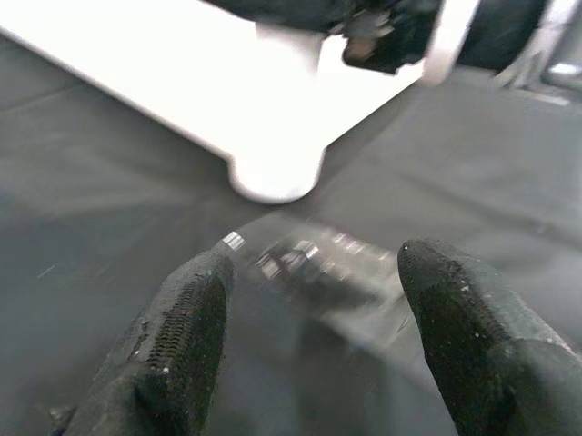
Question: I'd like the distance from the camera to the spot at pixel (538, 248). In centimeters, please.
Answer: 22.1 centimeters

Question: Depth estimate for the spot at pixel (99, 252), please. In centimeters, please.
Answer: 18.5 centimeters

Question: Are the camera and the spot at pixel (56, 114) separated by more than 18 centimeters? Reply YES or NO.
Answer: YES

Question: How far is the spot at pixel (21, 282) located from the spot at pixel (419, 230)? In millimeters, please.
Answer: 209 millimeters

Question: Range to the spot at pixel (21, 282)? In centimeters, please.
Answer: 16.9 centimeters

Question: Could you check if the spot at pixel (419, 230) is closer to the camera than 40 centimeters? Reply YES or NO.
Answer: YES

